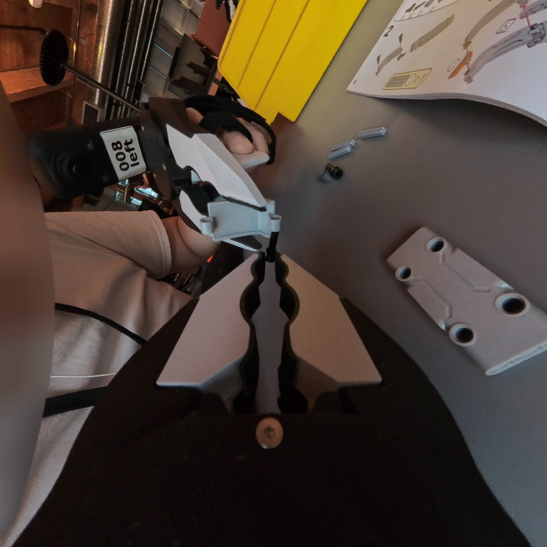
Input: Less than 30 cm between the lens and the grey table at <370, 207>? Write 1 for yes and 0 for no.
Output: 1
Input: Give me the range from the camera to the thin black pin at <271, 247>. I need it in centimetres.
Output: approximately 13.9 cm
Input: Between the open instruction booklet at <458, 50> and the grey table at <370, 207>, how far is it, in centimetres?
Output: approximately 7.7 cm
Input: Less than 10 cm from the camera: is that where the yellow bin at <281, 50> is? Write 1 for yes and 0 for no.
Output: 0
Input: Camera-to-open instruction booklet at <458, 50> range, in centimetres?
Output: approximately 10.7 cm
